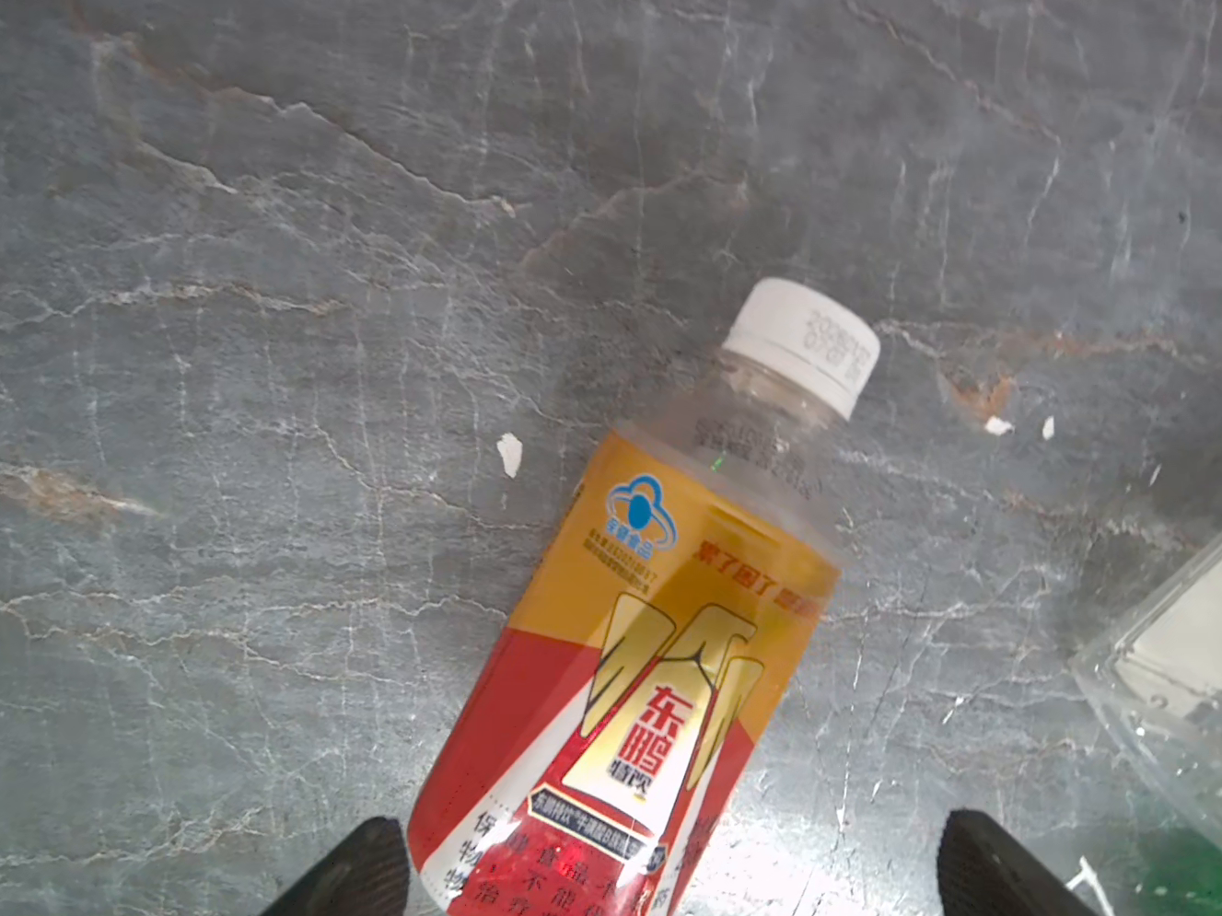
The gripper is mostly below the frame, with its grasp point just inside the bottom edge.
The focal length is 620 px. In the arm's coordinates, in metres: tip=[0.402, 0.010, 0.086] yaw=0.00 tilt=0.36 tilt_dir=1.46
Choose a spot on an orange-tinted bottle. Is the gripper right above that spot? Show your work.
Orange-tinted bottle: pixel (649, 651)
Going straight down, the gripper lands at: (666, 781)
Gap right in the picture ≈ -0.003 m
Gap up in the picture ≈ 0.023 m
Picture right, in the arm's axes = (cos(yaw), sin(yaw)) = (cos(0.00), sin(0.00)) = (1.000, 0.000)
Picture up, in the arm's axes = (-sin(yaw), cos(yaw)) = (0.000, 1.000)
Move = gap right · picture right + gap up · picture up = -0.003 · (1.000, 0.000) + 0.023 · (0.000, 1.000) = (-0.003, 0.023) m
New position = tip + move = (0.402, 0.010) + (-0.003, 0.023) = (0.399, 0.033) m
Length of the move = √((-0.003)² + 0.023²) = 0.023 m
Lined up (within 0.02 m)? 0.023 ≥ 0.02, so no
